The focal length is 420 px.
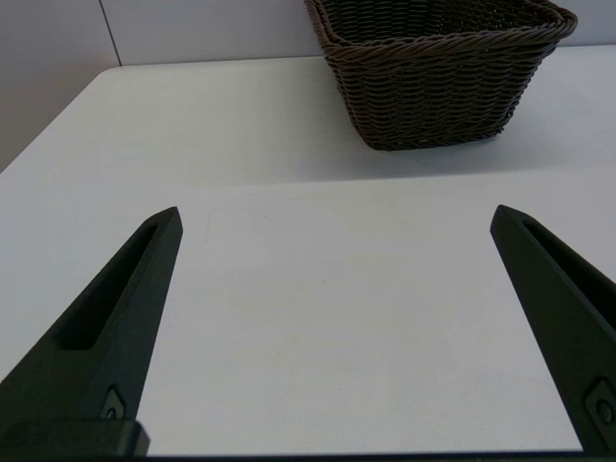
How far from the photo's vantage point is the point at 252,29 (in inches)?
22.53

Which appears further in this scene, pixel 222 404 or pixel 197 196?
pixel 197 196

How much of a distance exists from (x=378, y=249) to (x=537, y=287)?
191mm

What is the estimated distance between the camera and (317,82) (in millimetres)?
527

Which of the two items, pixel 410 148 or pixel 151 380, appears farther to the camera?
pixel 410 148

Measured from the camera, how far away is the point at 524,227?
0.107 m

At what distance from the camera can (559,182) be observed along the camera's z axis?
340 mm

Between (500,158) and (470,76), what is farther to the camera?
(500,158)

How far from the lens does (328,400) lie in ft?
0.679

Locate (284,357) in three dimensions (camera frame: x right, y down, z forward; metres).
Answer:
(-0.013, 0.069, 0.227)

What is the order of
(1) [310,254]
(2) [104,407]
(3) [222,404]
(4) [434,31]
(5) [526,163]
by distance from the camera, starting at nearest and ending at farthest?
(2) [104,407], (3) [222,404], (1) [310,254], (5) [526,163], (4) [434,31]

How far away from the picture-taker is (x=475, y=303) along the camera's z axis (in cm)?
24.9

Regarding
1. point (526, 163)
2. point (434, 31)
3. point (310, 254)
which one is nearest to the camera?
point (310, 254)

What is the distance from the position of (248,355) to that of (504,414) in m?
0.133

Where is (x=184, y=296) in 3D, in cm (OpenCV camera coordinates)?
(-7.9, 4.2, 26.4)

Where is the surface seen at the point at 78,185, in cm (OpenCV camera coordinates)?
(-20.4, -4.0, 36.9)

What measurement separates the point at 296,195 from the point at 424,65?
14.0 cm

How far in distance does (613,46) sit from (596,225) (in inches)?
17.66

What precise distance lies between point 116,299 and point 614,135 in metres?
0.469

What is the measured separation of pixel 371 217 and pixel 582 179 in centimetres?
18.6

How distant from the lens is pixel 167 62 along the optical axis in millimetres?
598

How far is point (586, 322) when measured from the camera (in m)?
0.079

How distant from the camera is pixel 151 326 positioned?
94 mm
